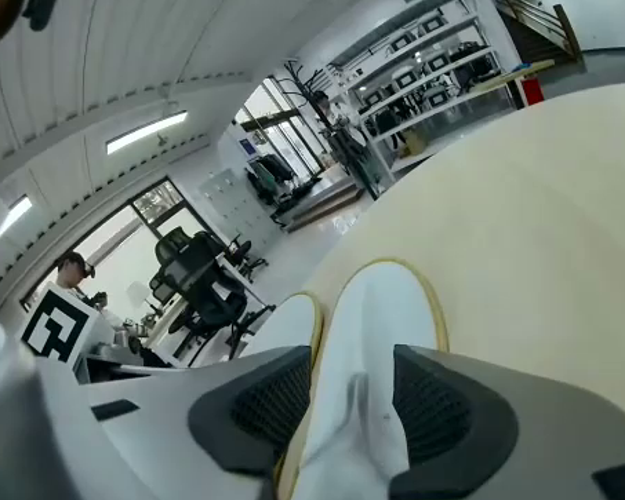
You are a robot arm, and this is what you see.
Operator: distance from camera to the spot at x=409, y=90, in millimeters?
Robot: The spot at x=409, y=90 is at a depth of 1944mm.
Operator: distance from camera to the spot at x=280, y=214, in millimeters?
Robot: The spot at x=280, y=214 is at a depth of 5212mm.
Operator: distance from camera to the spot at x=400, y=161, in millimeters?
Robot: The spot at x=400, y=161 is at a depth of 2690mm.
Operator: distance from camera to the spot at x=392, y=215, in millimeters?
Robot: The spot at x=392, y=215 is at a depth of 309mm.
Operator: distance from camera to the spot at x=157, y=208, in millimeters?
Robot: The spot at x=157, y=208 is at a depth of 3862mm.
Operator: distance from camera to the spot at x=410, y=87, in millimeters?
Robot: The spot at x=410, y=87 is at a depth of 1913mm.
